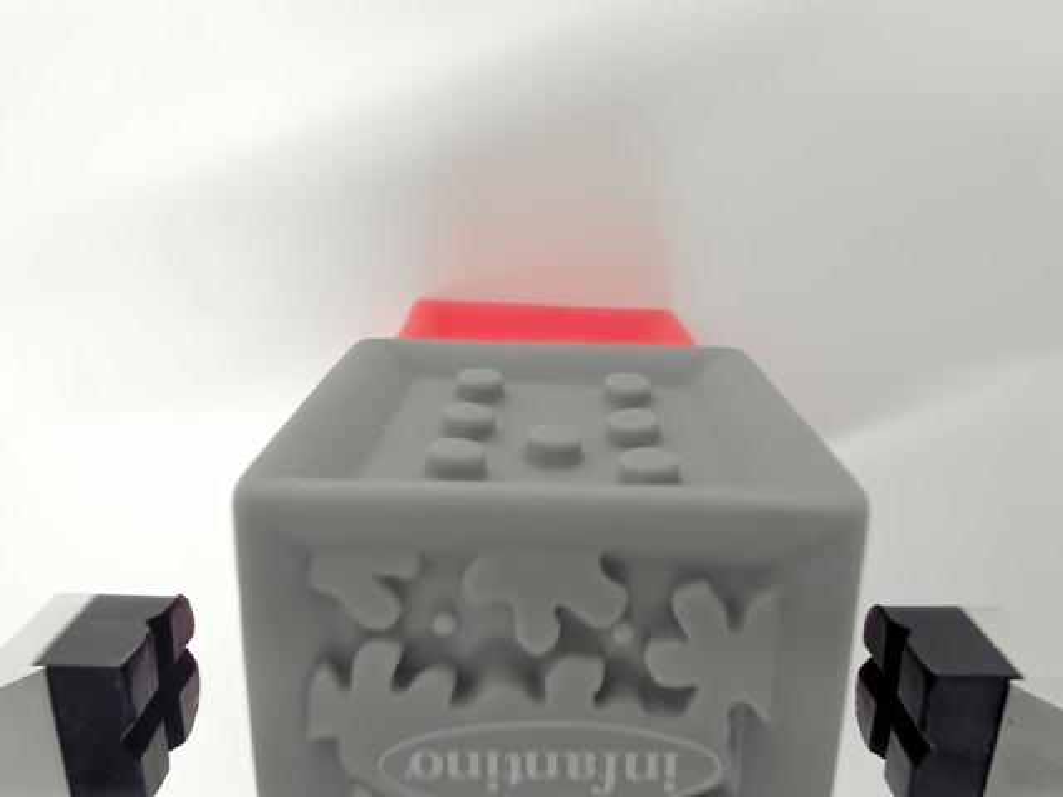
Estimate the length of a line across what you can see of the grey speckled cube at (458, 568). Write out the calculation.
True size: about 5.4 cm
Endpoints: (240, 568), (859, 568)
Size in pixels = 859 - 240 = 619 px
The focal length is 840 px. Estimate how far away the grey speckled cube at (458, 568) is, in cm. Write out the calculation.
Distance = focal length * true size / size in pixels = 840 * 5.4 / 619 = 7.3 cm
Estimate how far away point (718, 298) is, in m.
0.172
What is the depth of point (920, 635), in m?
0.097
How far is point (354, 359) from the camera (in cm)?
11.0
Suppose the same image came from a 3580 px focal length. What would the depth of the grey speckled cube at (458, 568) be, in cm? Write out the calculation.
Distance = focal length * true size / size in pixels = 3580 * 5.4 / 619 = 31.2 cm
